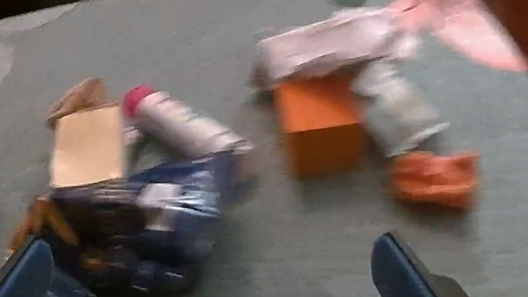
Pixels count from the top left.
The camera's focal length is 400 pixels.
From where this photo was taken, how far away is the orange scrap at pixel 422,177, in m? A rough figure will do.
Approx. 0.16 m

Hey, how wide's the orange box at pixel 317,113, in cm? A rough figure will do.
Approx. 4 cm

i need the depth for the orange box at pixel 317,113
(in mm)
Approx. 177 mm

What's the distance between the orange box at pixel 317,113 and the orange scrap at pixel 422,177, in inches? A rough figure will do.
Approx. 2 in

